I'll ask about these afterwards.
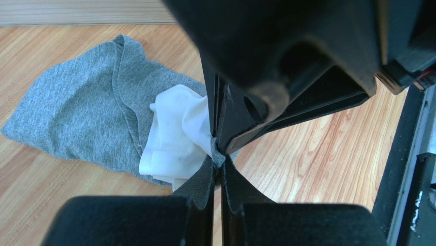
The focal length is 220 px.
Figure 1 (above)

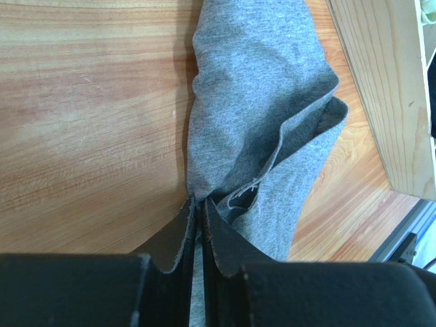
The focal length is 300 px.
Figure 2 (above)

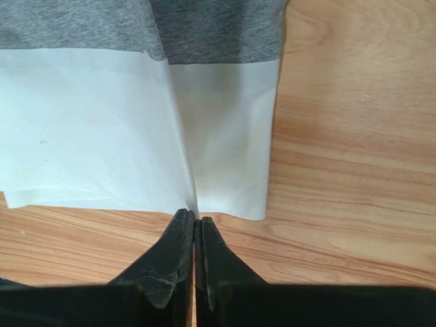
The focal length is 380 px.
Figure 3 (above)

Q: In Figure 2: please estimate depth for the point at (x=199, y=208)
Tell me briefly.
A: The point at (x=199, y=208) sits 14 centimetres from the camera.
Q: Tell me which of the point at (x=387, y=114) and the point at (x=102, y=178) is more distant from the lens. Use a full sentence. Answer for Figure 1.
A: Of the point at (x=387, y=114) and the point at (x=102, y=178), the one farther from the camera is the point at (x=387, y=114).
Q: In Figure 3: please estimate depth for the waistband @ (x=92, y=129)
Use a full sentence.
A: Seen from the camera, the waistband @ (x=92, y=129) lies at a depth of 19 centimetres.
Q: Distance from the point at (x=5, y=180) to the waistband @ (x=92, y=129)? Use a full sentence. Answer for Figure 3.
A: The vector from the waistband @ (x=92, y=129) to the point at (x=5, y=180) has a length of 6 centimetres.
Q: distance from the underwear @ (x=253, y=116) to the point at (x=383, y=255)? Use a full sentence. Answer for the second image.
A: Measured point to point, the underwear @ (x=253, y=116) and the point at (x=383, y=255) are 39 centimetres apart.
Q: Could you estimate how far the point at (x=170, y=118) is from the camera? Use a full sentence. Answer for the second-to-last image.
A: From where the picture was taken, the point at (x=170, y=118) is about 13 centimetres away.
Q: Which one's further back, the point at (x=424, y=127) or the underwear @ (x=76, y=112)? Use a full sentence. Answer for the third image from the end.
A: Looking at the point at (x=424, y=127) and the underwear @ (x=76, y=112), the one further back is the point at (x=424, y=127).
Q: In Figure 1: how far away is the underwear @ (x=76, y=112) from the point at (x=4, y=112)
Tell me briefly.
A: The point at (x=4, y=112) and the underwear @ (x=76, y=112) are 6 centimetres apart.
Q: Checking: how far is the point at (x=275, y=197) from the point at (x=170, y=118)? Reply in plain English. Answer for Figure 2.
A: Straight-line distance, the point at (x=275, y=197) to the point at (x=170, y=118): 7 centimetres.
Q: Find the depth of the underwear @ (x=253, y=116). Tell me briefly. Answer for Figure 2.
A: The underwear @ (x=253, y=116) is at a depth of 15 centimetres.
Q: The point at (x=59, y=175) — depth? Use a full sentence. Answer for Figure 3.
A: From where the picture was taken, the point at (x=59, y=175) is about 20 centimetres away.
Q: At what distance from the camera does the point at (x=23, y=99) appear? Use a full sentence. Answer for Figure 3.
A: The estimated depth of the point at (x=23, y=99) from the camera is 19 centimetres.
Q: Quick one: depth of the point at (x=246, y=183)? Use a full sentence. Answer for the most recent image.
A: Along the camera's viewing axis, the point at (x=246, y=183) is 18 centimetres out.
